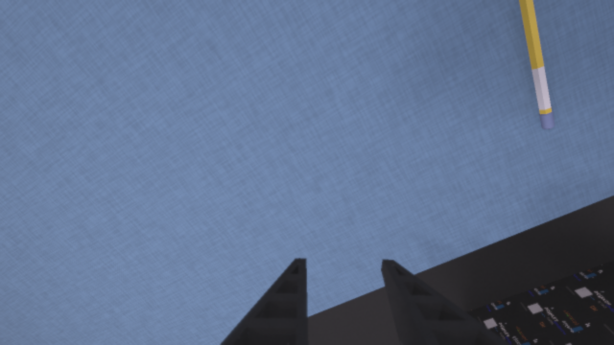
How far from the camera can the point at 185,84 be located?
0.737ft

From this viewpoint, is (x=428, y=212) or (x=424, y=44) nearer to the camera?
(x=424, y=44)

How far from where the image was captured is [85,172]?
0.850 feet

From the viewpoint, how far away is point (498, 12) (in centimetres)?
19.4

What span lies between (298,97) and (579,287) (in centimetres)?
135.6

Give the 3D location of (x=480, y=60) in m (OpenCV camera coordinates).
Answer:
(0.119, -0.077, 0.206)

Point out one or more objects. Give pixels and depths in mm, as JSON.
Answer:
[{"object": "pencil", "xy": [536, 63], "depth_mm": 198}]

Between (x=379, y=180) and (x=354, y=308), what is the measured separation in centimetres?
114.2

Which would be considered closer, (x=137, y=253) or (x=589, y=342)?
(x=137, y=253)

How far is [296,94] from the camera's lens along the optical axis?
22.2 cm

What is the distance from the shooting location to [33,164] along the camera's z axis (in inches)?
10.20

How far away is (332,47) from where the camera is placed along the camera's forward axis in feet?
0.684

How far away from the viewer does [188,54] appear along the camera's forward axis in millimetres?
216

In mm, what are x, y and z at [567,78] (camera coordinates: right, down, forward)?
(180, -65, 206)

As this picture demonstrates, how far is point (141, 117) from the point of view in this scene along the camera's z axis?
23.7 cm

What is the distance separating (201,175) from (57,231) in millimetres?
162

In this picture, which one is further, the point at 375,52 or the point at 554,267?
the point at 554,267

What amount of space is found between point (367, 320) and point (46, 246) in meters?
1.220
